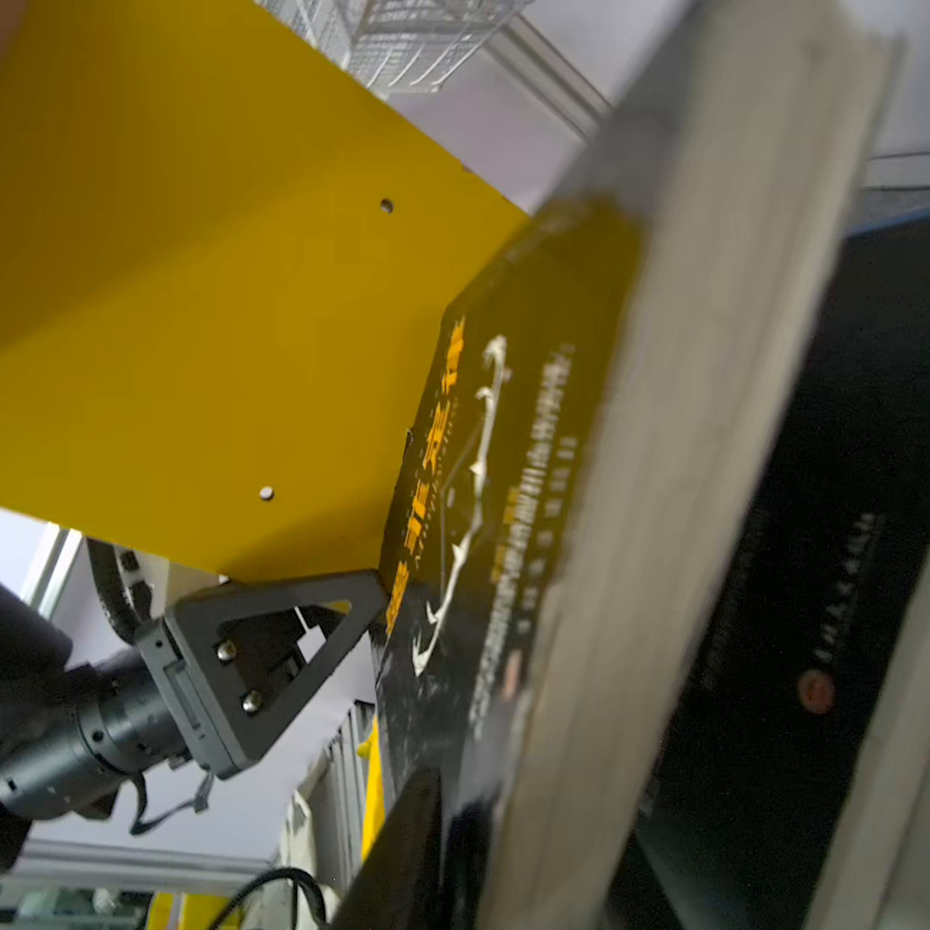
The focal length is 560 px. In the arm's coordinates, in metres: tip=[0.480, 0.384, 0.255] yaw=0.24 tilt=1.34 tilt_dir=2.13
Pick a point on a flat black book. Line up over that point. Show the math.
Flat black book: pixel (860, 516)
Where the gripper would land: (658, 826)
Offset right in the image ≈ 0.059 m
Offset up in the image ≈ 0.037 m
Image right, in the arm's axes = (cos(yaw), sin(yaw)) = (cos(0.24), sin(0.24)) = (0.971, 0.238)
Image up, in the arm's axes = (-sin(yaw), cos(yaw)) = (-0.238, 0.971)
Move = offset right × image right + offset up × image up = 0.059 × (0.971, 0.238) + 0.037 × (-0.238, 0.971) = (0.048, 0.050) m
New position = tip + move = (0.480, 0.384) + (0.048, 0.050) = (0.528, 0.434) m
Length of the move = √(0.048² + 0.050²) = 0.069 m
Lined up already (within 0.02 m)? 0.069 ≥ 0.02, so no
